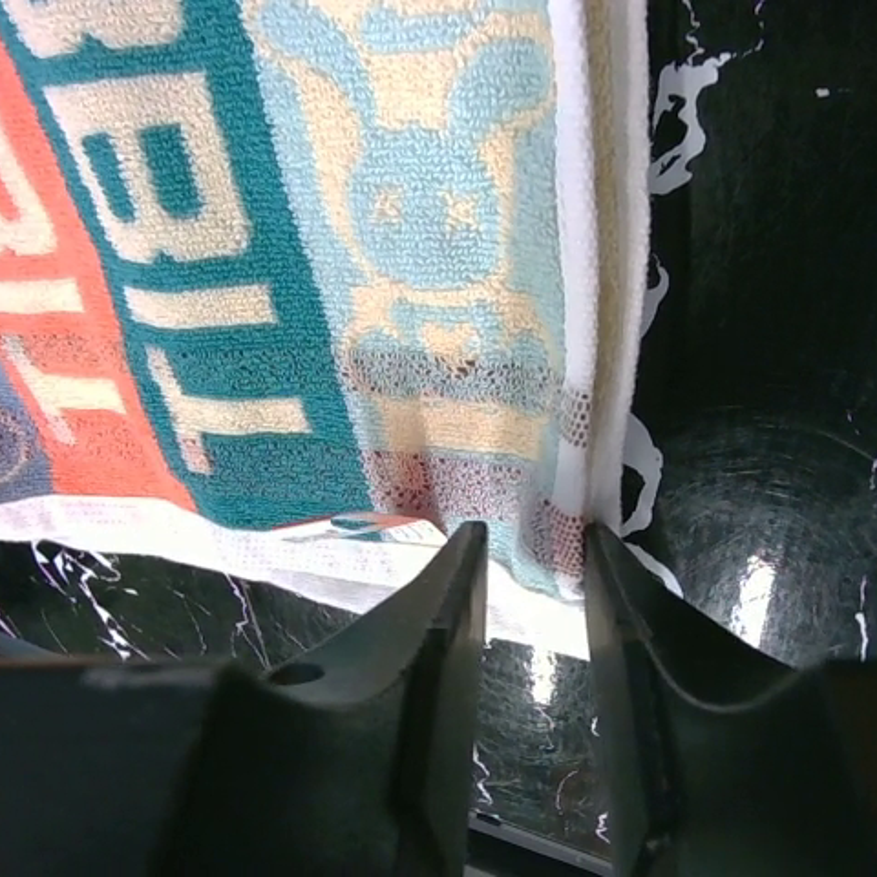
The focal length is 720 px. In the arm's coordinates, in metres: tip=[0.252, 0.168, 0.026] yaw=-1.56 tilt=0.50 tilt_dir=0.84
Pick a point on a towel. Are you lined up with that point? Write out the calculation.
Towel: pixel (289, 282)
Where the gripper would land: (545, 521)
Error right in the picture: about -0.058 m
Error up in the picture: about 0.046 m
Picture right, in the arm's axes = (cos(yaw), sin(yaw)) = (cos(-1.56), sin(-1.56)) = (0.011, -1.000)
Picture up, in the arm's axes = (-sin(yaw), cos(yaw)) = (1.000, 0.011)
Move = error right * picture right + error up * picture up = -0.058 * (0.011, -1.000) + 0.046 * (1.000, 0.011) = (0.045, 0.059) m
New position = tip + move = (0.252, 0.168) + (0.045, 0.059) = (0.297, 0.227) m
Distance to move = sqrt(0.045^2 + 0.059^2) = 0.074 m
Lined up (within 0.02 m)? 0.074 >= 0.02, so no
